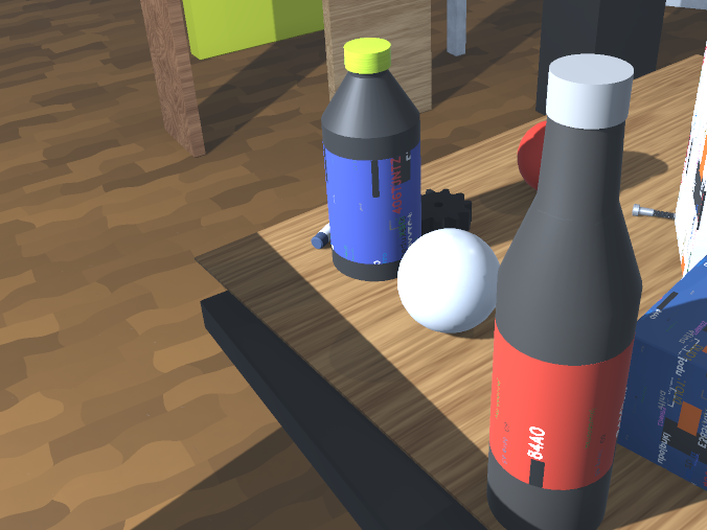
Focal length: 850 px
Query: how far is the spot at pixel (692, 214) from the bottle seen at (566, 317) in real life
Result: 11.0 inches
Query: How much more distant from the viewpoint is the spot at pixel (692, 214) than the bottle seen at (566, 317)?
Result: 9.1 inches
Query: Distance of the spot at pixel (14, 299) from camera < 160 inches?
Result: yep
Query: So how far away from us is the spot at pixel (485, 374) in this picture?
Result: 20.3 inches
Query: From the camera, how far is the spot at pixel (694, 284)?
Result: 17.8 inches
Query: Given 10 inches, is the spot at pixel (478, 400) nearer the camera than that?
Result: nope
Query: Between the spot at pixel (526, 351) and the spot at pixel (314, 180), which is nearer the lens?
Result: the spot at pixel (526, 351)
